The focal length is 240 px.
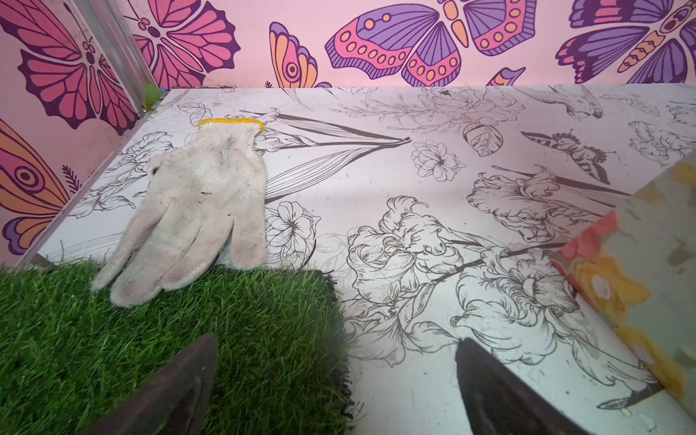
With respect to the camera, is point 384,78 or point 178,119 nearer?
point 178,119

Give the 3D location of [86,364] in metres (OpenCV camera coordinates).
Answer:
(-0.146, 0.084, 0.143)

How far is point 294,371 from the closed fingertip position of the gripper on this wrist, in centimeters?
6.0

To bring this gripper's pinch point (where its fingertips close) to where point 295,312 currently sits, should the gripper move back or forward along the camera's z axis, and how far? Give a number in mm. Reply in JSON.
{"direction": "forward", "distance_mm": 66}

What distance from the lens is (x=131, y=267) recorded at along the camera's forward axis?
0.563 ft

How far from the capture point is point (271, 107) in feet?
1.15

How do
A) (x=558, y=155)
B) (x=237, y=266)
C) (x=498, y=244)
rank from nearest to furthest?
(x=237, y=266), (x=498, y=244), (x=558, y=155)

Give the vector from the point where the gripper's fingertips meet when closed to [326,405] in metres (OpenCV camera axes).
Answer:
(-0.005, 0.046, 0.036)

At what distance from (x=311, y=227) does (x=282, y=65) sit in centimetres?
27.3

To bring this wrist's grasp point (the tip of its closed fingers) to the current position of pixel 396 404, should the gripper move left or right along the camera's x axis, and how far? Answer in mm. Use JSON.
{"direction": "right", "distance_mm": 34}

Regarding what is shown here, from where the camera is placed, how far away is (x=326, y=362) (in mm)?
143

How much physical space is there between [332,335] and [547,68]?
1.651 ft

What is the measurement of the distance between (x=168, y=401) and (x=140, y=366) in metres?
0.10

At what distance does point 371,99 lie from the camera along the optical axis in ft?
1.19

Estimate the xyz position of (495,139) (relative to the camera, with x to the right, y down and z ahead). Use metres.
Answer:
(0.195, -0.084, 0.298)

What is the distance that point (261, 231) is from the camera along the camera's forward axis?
0.680ft

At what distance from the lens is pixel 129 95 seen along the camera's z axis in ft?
1.18

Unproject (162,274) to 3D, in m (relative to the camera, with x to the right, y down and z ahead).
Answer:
(-0.122, 0.040, 0.172)

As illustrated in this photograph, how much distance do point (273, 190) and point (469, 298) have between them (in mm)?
190

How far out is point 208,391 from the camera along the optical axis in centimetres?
9.1

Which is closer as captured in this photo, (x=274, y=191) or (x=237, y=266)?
(x=237, y=266)

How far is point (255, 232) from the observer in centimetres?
20.5

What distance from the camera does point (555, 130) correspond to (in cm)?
31.0

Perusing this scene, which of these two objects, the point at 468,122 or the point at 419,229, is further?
the point at 468,122

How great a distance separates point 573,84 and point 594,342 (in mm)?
433

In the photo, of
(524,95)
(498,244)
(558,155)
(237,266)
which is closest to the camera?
(237,266)

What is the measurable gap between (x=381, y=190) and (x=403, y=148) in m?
0.07
